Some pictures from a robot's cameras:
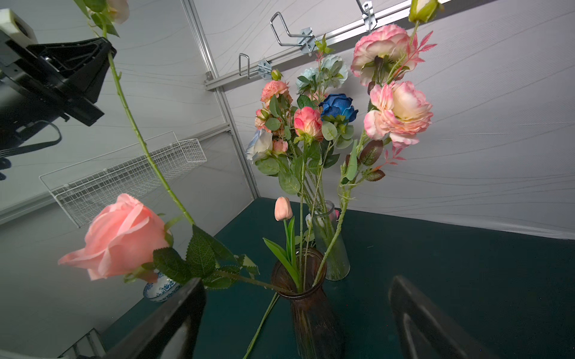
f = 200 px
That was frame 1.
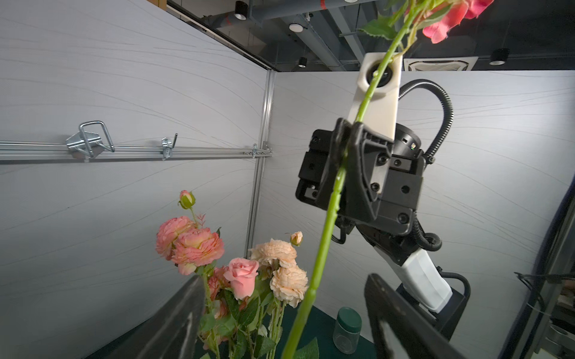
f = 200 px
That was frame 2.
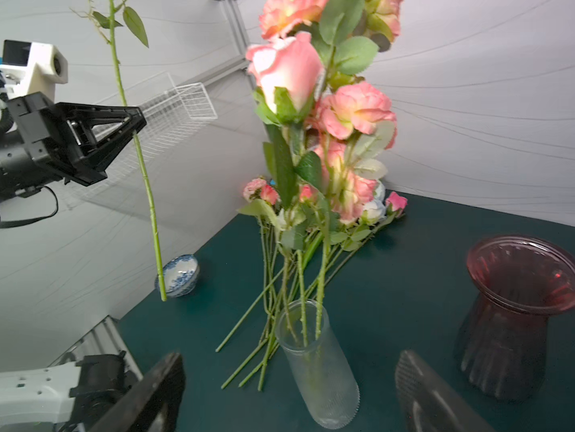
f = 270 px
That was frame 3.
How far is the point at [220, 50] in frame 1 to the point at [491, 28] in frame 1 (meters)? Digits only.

0.923

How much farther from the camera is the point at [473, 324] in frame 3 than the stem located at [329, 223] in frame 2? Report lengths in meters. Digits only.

0.244

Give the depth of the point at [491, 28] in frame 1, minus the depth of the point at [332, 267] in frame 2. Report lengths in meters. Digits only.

-0.431

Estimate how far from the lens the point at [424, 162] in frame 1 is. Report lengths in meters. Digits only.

0.616

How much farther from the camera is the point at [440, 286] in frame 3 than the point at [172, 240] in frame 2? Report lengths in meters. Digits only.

0.182

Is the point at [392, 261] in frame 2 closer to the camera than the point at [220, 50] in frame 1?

yep

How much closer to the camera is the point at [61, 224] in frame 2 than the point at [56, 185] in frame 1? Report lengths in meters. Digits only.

0.108

